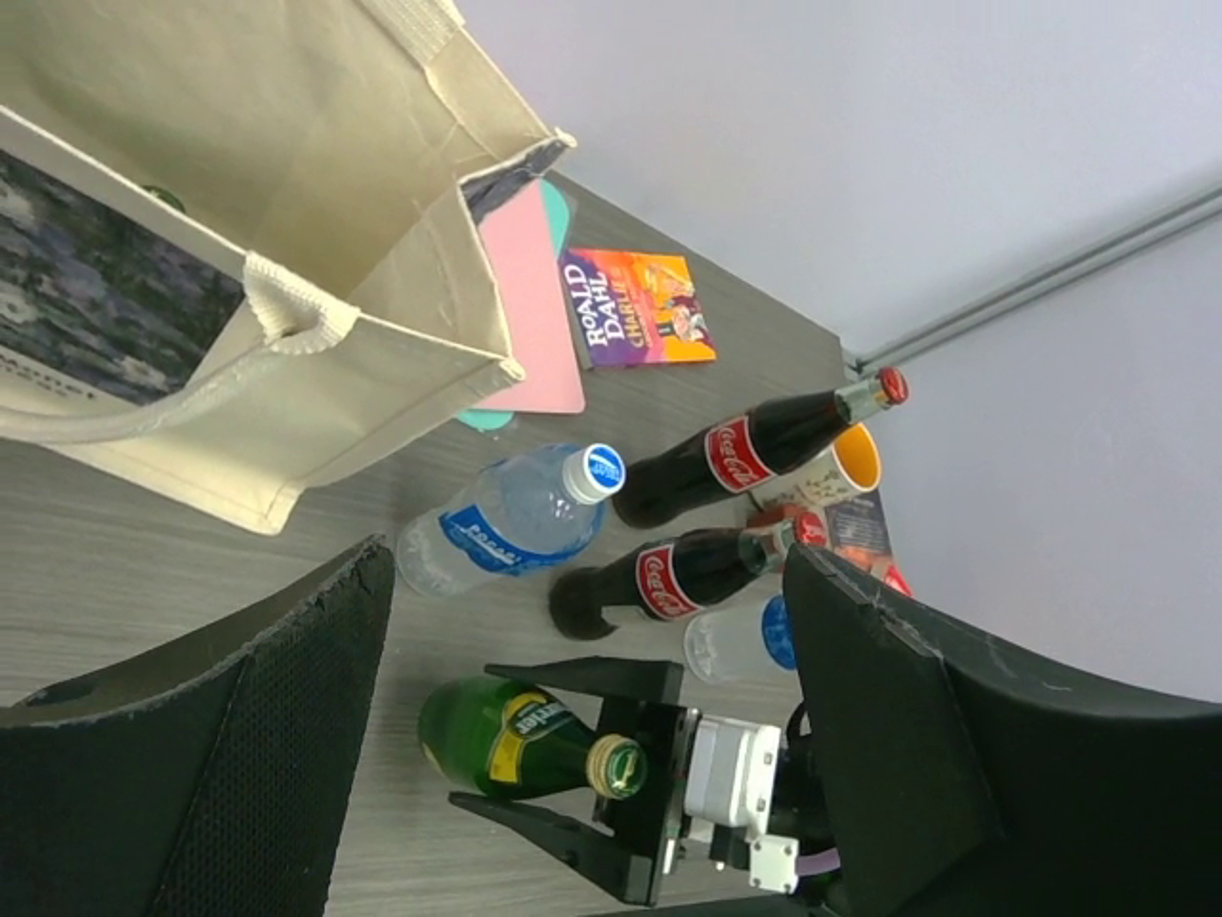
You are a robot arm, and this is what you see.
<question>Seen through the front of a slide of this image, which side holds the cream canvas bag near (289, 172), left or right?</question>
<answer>left</answer>
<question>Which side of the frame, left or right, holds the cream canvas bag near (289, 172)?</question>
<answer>left</answer>
